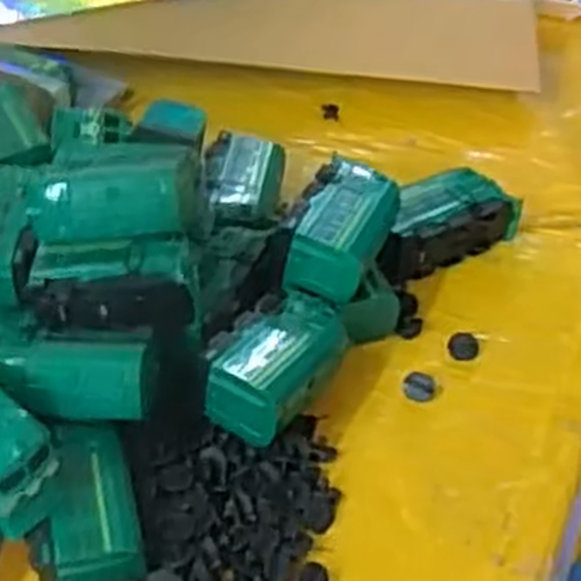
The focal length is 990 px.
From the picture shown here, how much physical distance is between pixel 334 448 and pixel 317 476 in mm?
24

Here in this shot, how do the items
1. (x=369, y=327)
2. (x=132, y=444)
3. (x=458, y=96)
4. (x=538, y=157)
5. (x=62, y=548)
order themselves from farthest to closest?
(x=458, y=96)
(x=538, y=157)
(x=369, y=327)
(x=132, y=444)
(x=62, y=548)

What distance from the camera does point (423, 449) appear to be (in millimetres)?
570

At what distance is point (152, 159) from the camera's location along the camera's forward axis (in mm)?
547

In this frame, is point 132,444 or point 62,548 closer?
point 62,548

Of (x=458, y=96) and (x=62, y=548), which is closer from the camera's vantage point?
(x=62, y=548)

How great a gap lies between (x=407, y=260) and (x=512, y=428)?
12.8 centimetres

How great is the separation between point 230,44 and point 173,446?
44.3 cm

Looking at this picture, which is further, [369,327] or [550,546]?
[369,327]

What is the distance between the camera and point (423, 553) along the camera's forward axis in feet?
1.72

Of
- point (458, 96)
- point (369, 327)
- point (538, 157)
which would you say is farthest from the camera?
point (458, 96)

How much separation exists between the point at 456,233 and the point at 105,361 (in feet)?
0.87

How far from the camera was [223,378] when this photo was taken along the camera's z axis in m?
0.52

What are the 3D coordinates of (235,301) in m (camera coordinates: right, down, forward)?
(-0.032, 0.006, 0.567)

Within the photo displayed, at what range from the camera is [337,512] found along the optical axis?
1.763ft

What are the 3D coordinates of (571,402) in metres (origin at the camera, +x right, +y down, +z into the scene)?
(0.160, 0.063, 0.600)

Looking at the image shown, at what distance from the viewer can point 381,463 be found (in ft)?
1.84

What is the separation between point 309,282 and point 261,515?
0.13 meters

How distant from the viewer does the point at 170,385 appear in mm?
558

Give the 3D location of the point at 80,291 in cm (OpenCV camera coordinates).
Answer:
(-11.5, 0.1, 53.6)

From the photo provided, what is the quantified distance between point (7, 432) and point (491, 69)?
560mm

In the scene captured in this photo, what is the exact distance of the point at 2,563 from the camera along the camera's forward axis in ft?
1.65

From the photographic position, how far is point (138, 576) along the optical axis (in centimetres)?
48.9
